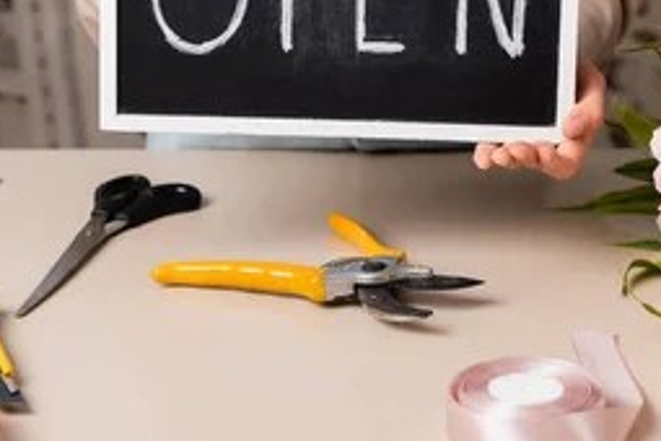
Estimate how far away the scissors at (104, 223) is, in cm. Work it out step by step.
Edges: (15, 314), (203, 196)
True size across the view ≈ 15.5 cm
Size in pixels = √((203 - 15)² + (314 - 196)²) = 222 px
Focal length ≈ 1730 px
Distance from the camera = focal length · true size / size in pixels = 1730 · 15.5 / 222 = 120.8 cm
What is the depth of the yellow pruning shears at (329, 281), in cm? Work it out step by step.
Edges: (151, 271), (431, 311)
True size across the view ≈ 17.3 cm
Size in pixels = √((431 - 151)² + (311 - 271)²) = 283 px
Distance from the camera = focal length · true size / size in pixels = 1730 · 17.3 / 283 = 105.8 cm
